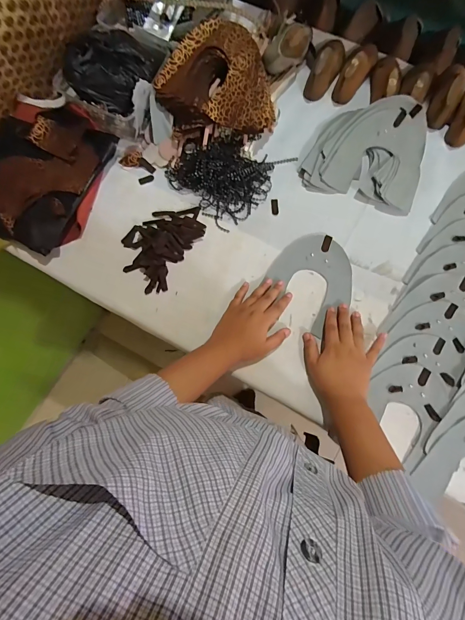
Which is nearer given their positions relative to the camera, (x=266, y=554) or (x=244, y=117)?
(x=266, y=554)

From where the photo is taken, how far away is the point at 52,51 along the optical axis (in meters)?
0.585

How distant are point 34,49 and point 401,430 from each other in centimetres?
86.8

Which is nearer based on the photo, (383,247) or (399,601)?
(399,601)

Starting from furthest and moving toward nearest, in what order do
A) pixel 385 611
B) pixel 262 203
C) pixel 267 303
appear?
1. pixel 262 203
2. pixel 267 303
3. pixel 385 611

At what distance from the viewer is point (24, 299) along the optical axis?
0.899 metres

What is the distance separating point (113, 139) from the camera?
22.15 inches

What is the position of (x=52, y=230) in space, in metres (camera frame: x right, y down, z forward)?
(-0.293, -0.129, 0.513)

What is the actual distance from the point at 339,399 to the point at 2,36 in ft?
2.409

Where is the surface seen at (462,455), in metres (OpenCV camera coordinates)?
(0.323, 0.204, 0.442)

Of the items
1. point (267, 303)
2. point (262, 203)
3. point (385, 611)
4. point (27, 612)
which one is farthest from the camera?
point (262, 203)

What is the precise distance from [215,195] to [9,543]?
512 millimetres

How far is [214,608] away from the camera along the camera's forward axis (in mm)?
136

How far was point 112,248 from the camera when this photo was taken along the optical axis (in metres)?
0.539

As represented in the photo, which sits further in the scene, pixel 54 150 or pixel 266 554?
pixel 54 150

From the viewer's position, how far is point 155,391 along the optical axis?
375 mm

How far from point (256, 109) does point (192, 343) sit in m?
0.396

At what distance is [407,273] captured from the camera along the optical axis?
20.10 inches

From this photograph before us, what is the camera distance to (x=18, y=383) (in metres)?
1.031

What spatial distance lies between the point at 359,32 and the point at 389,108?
0.302 m

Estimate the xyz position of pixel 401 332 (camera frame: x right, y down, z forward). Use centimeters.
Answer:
(26.1, 3.4, 48.6)

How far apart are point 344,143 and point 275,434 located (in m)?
0.517

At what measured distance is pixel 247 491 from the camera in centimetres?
18.9
